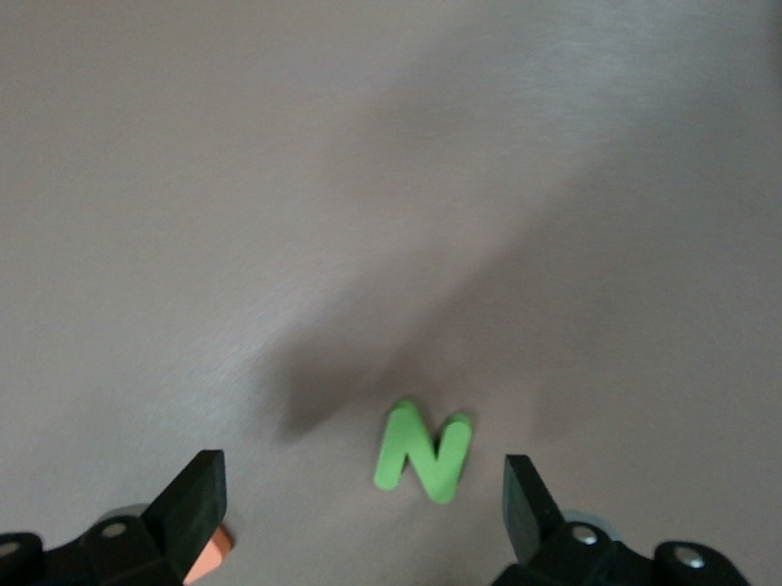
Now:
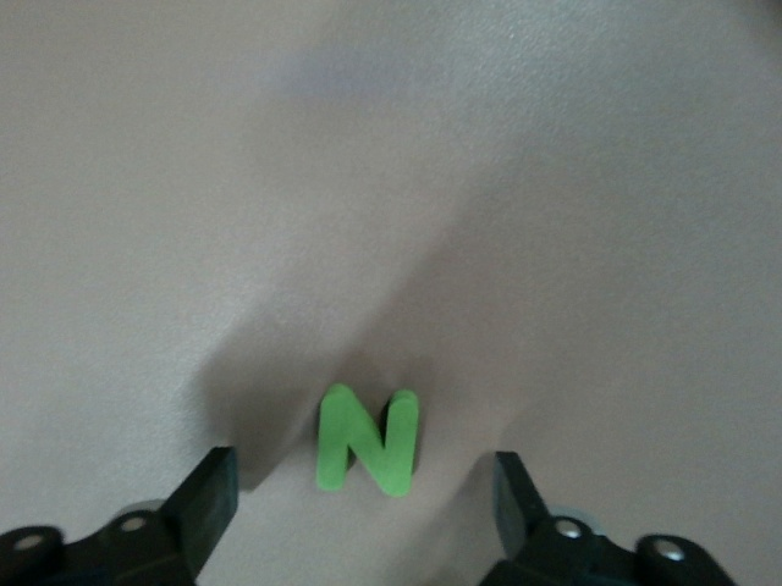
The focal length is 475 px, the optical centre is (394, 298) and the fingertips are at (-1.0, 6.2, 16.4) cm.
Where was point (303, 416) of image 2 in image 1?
[368, 421]
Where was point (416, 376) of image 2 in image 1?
[469, 391]
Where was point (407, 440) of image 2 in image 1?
[459, 450]
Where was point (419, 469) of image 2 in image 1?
[465, 479]
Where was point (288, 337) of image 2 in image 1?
[348, 344]
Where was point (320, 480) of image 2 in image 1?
[378, 479]
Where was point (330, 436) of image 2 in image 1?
[392, 444]
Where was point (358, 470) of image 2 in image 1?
[410, 475]
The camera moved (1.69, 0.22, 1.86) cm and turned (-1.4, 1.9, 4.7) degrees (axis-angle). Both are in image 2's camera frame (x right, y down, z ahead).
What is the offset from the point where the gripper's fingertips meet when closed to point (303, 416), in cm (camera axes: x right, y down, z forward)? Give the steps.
In image 1: (368, 421)
Lens distortion: small
With the camera's turn undone = (368, 421) rotated by (1.4, -1.9, -4.7) degrees = (362, 411)
Disparity in x = 362 - 303 = 59 px
Pixels from centre = 362 - 394 = -32 px
Depth = (focal length × move right - pixels from centre × move ahead) / disparity = (475 × 1.69 - (-32) × 1.86) / 59 = (802.75 - (-59.52)) / 59 = 862.27 / 59 = 14.6 cm
Right of the camera = (x - centre x) × depth / focal length = (303 - 394) × 14.6 / 475 = -2.8 cm
Down from the camera = (y - centre y) × depth / focal length = (416 - 298) × 14.6 / 475 = 3.6 cm
From the fingertips = (right, down, depth) - fingertips = (-2.8, 3.6, 14.6) - (-1.0, 6.2, 16.4) = (-1.8, -2.6, -1.8) cm
Would closing now pinch that exact spot? no
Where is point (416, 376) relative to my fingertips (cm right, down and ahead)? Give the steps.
In image 1: (469, 391)
Lens distortion: small
With the camera's turn undone = (469, 391) rotated by (1.4, -1.9, -4.7) degrees = (459, 373)
Disparity in x = 459 - 416 = 43 px
Pixels from centre = 459 - 394 = 65 px
Depth = (focal length × move right - pixels from centre × move ahead) / disparity = (475 × 1.69 - 65 × 1.86) / 43 = (802.75 - 120.9) / 43 = 681.85 / 43 = 15.9 cm
Right of the camera = (x - centre x) × depth / focal length = (416 - 394) × 15.9 / 475 = 0.7 cm
Down from the camera = (y - centre y) × depth / focal length = (376 - 298) × 15.9 / 475 = 2.6 cm
From the fingertips = (right, down, depth) - fingertips = (0.7, 2.6, 15.9) - (-1.0, 6.2, 16.4) = (1.7, -3.6, -0.5) cm
Would closing now pinch that exact spot? no
